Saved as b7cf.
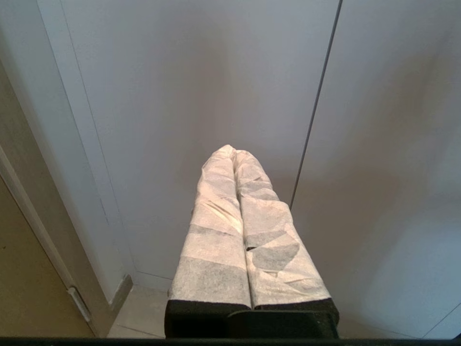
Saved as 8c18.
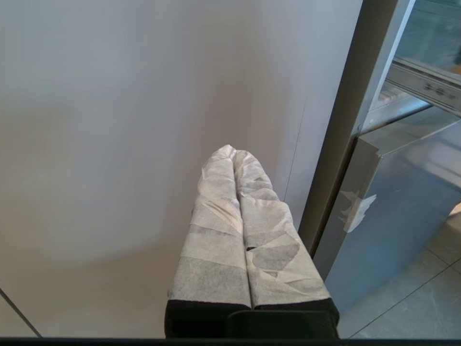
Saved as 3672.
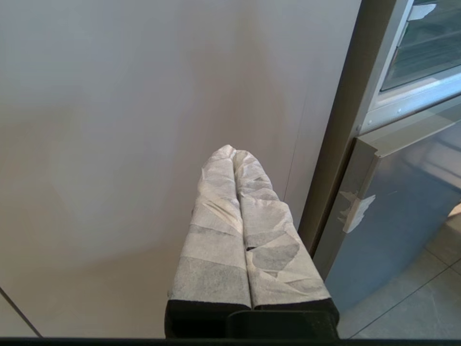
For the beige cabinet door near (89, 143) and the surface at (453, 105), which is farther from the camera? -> The surface at (453, 105)
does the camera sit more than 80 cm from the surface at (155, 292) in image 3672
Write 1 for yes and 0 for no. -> 0
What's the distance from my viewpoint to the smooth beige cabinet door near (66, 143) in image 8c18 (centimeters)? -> 29.3 cm
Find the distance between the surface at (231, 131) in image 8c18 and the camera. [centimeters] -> 41.2 cm
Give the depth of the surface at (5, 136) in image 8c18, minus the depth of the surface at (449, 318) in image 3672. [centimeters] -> -89.1 cm
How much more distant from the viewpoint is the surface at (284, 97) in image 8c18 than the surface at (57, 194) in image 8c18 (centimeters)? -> 11.3 cm
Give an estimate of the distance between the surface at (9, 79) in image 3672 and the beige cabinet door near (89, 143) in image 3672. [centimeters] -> 9.1 cm
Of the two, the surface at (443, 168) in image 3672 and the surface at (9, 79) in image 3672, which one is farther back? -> The surface at (443, 168) in image 3672
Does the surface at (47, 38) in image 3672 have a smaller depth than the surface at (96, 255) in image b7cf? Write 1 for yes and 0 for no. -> 1
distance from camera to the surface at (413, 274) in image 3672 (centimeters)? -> 126.1 cm
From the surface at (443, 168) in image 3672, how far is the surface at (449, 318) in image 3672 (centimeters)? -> 71.6 cm
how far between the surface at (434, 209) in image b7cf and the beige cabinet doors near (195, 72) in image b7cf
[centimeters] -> 54.9 cm
